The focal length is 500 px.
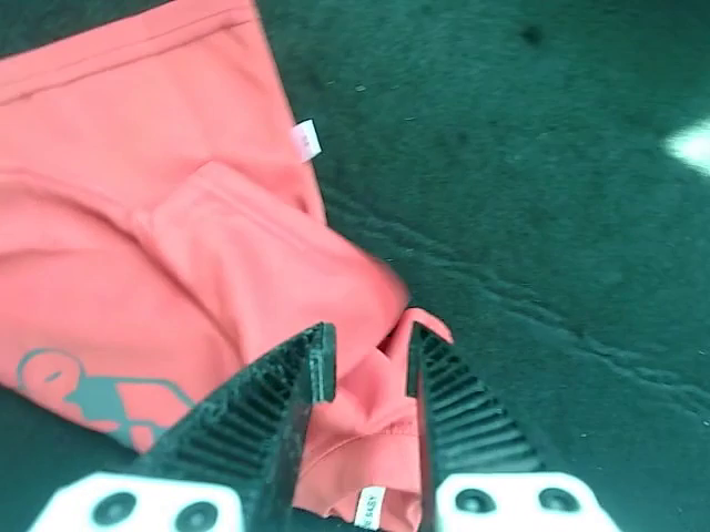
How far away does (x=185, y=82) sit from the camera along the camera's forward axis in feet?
0.78

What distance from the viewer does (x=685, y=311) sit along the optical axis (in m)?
0.27

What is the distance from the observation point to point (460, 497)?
7.6 cm

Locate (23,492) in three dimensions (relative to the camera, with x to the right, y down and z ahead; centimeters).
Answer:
(-16.9, 12.1, 26.0)

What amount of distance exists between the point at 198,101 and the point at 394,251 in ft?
0.39

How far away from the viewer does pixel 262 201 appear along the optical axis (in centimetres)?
23.3

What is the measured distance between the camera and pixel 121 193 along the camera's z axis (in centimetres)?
23.6

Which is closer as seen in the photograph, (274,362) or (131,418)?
(274,362)

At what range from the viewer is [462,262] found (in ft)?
0.84

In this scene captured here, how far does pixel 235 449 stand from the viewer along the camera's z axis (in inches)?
3.50

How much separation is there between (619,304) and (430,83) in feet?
0.49

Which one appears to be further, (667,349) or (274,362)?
(667,349)

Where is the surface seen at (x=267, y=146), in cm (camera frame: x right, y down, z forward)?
(-3.9, -5.4, 24.2)

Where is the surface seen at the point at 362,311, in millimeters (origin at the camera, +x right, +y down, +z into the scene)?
(6, 25, 232)

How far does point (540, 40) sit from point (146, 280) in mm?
221

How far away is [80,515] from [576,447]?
0.856 feet

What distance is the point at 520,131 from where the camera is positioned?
25.0 cm

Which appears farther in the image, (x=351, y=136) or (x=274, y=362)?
(x=351, y=136)

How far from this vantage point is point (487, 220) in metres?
0.25

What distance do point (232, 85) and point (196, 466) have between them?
0.20 meters
